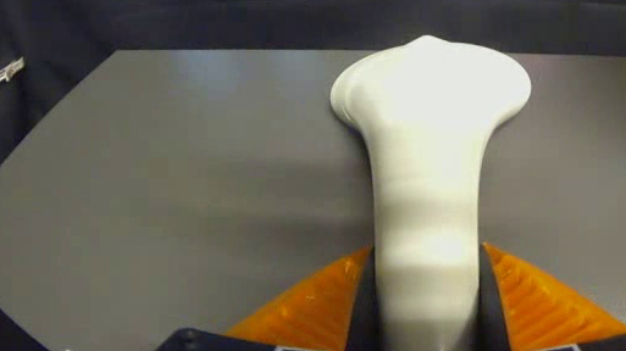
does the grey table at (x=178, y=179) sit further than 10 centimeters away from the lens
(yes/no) Yes
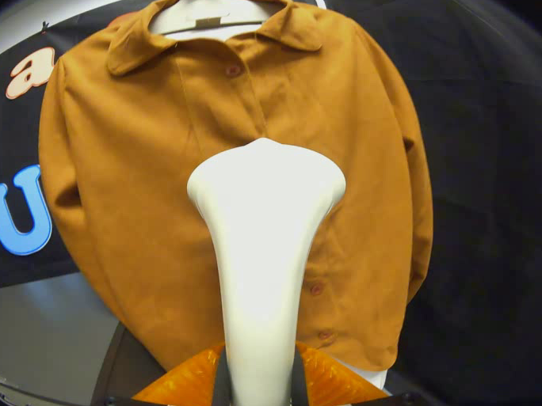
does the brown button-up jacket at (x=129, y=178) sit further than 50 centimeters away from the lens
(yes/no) No
